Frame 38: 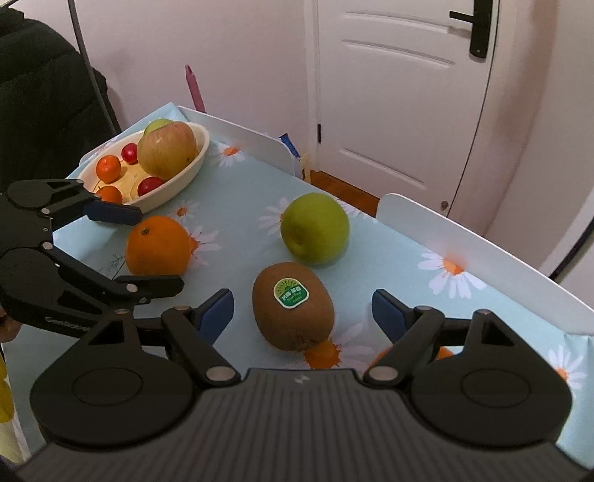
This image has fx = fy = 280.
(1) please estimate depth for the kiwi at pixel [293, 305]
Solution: 15.5 cm
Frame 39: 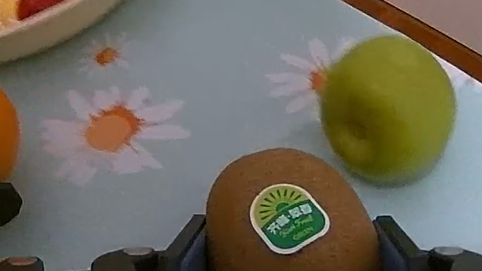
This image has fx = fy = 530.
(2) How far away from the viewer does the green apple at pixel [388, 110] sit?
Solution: 17.5 cm
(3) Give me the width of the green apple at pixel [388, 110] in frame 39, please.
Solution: 5.0 cm
